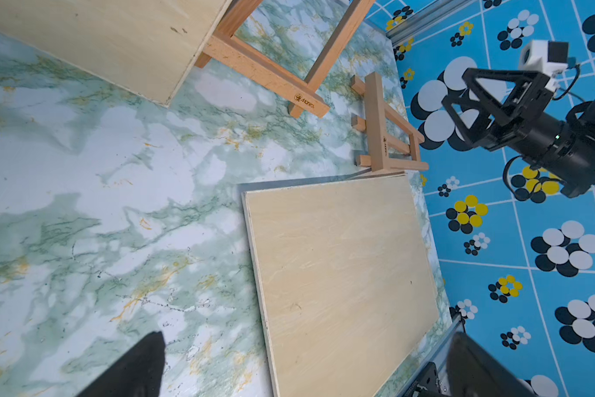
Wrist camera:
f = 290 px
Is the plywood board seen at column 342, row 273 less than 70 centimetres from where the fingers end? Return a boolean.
True
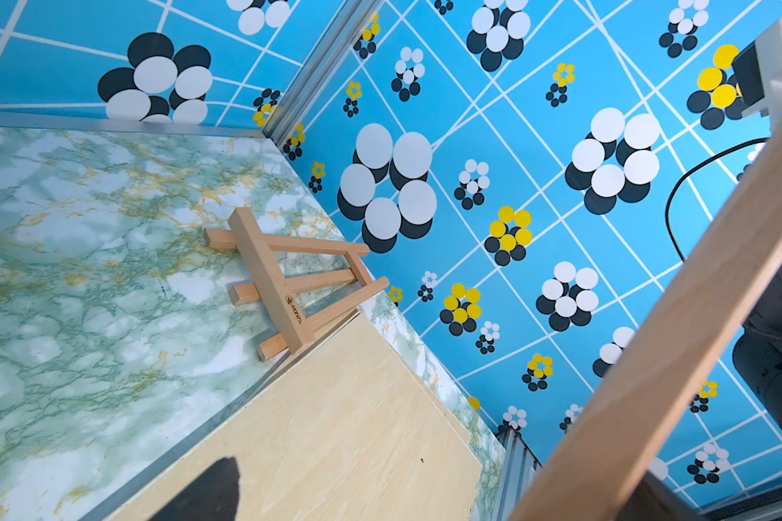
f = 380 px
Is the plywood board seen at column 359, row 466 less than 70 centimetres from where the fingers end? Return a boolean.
True
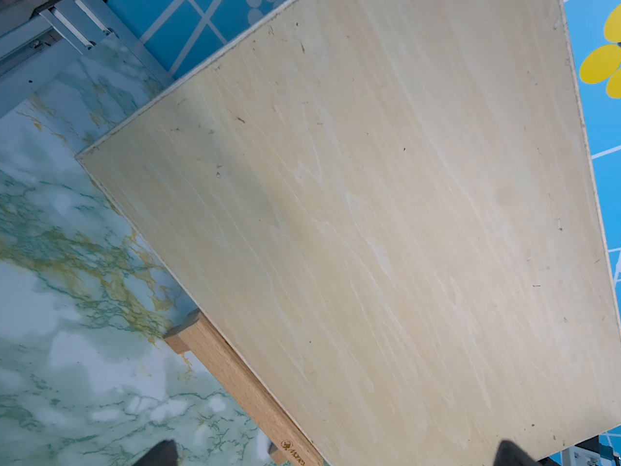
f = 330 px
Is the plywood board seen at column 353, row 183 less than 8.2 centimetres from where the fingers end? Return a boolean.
False
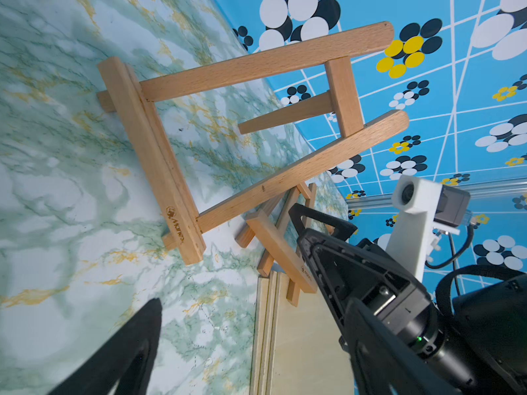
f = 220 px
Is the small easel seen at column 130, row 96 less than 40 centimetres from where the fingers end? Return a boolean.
True
